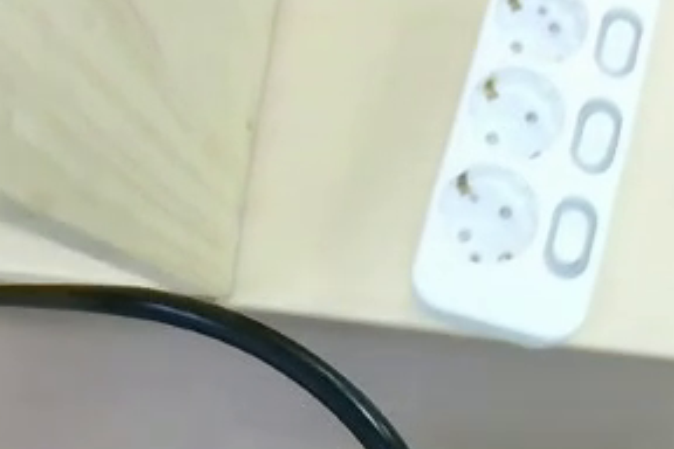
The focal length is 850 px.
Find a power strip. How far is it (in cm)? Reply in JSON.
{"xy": [541, 160], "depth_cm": 32.0}
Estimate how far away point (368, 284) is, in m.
0.356
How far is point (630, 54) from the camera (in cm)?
32.5
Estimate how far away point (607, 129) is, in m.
0.322
